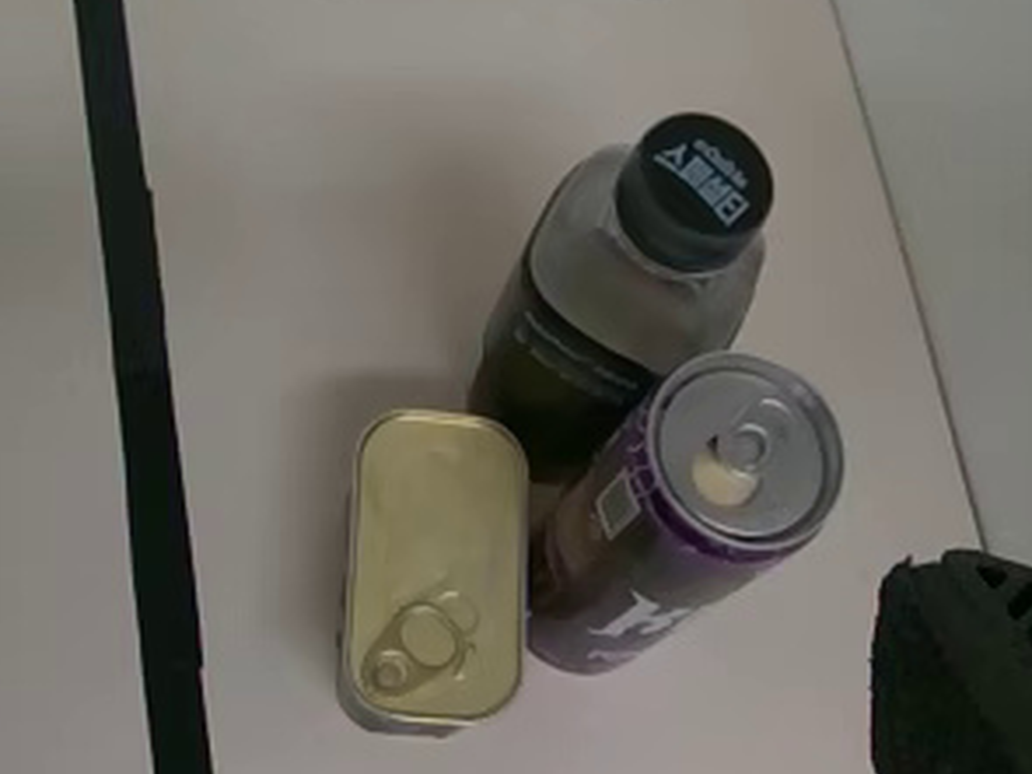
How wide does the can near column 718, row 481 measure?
Approx. 5.2 cm
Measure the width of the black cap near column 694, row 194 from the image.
Approx. 3.7 cm
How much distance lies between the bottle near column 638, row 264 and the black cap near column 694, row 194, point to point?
Approx. 2.7 cm
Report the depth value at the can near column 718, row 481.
Approx. 35.2 cm
